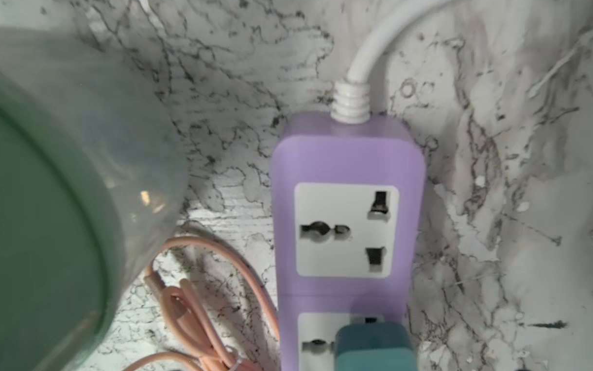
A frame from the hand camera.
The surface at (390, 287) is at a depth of 115 millimeters.
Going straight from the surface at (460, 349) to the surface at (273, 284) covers 107 millimeters.
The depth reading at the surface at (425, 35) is 113 millimeters.
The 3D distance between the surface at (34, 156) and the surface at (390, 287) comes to 102 millimeters.
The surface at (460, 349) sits 161 millimeters from the camera.
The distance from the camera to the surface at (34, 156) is 68 millimeters.
